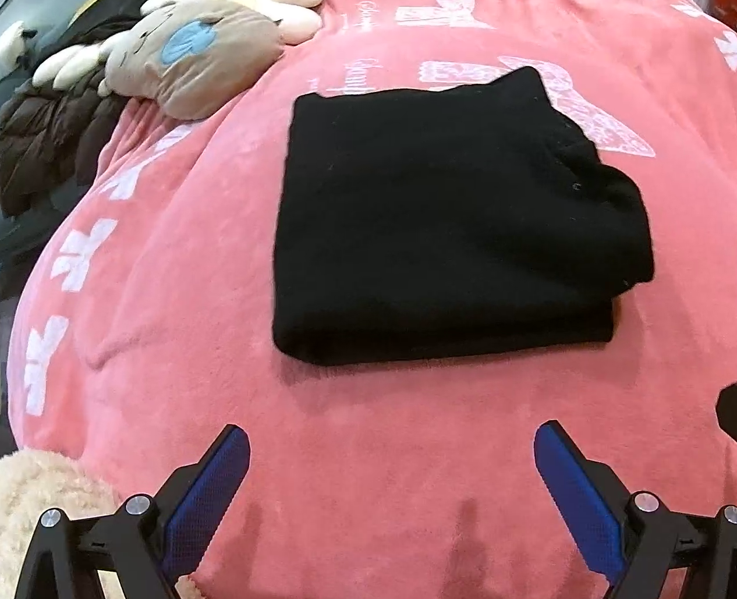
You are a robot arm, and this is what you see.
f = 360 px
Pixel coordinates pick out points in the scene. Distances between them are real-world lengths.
Please determine how far apart the point at <164, 285> and the point at <449, 570> are. Reply in plain English. -> About 281 mm.
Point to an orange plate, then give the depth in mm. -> This image doesn't seem to have an orange plate in it.
Measure the point at <328, 255> to the point at <125, 241>, straight line. Reply in plain English. -> Somewhere around 335 mm.
